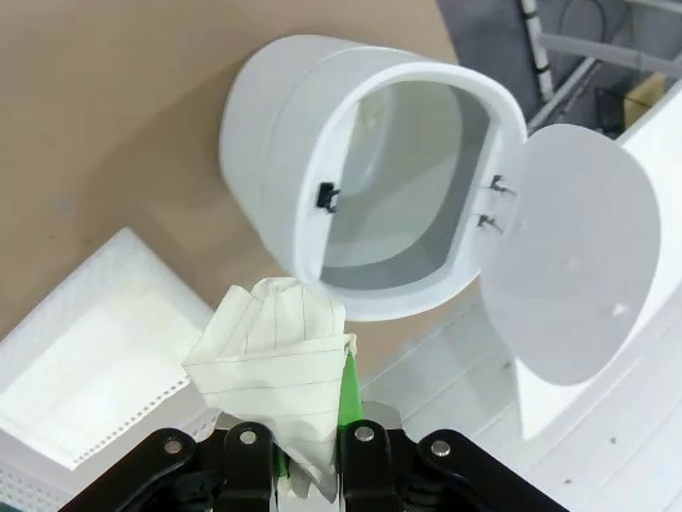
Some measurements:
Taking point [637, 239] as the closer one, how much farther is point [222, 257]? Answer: 0.181 m behind.
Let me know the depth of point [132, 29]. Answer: Close to 0.235 m.
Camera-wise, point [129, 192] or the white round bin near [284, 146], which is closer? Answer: That's the white round bin near [284, 146].
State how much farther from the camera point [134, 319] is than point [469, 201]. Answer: Roughly 0.067 m farther from the camera.
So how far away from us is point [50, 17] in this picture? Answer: Looks like 0.208 m.
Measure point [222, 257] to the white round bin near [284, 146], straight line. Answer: My estimate is 0.160 m.
